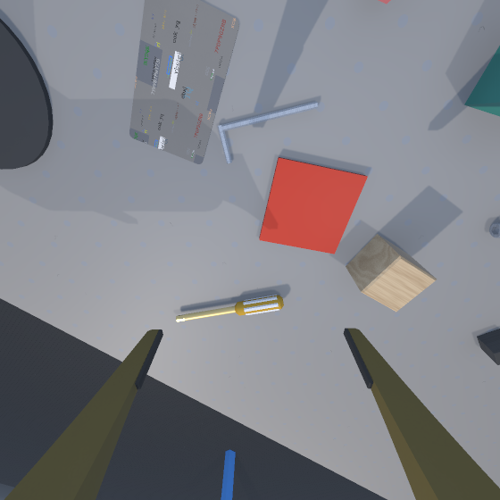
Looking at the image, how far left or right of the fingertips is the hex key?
Right 4 millimetres.
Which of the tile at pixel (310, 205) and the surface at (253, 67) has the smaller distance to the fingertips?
The tile at pixel (310, 205).
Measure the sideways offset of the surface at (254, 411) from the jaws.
Right 5 millimetres.
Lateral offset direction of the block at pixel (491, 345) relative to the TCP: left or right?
Right.
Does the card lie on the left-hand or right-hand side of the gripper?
Left.
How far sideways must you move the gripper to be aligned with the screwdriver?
Left 11 millimetres.
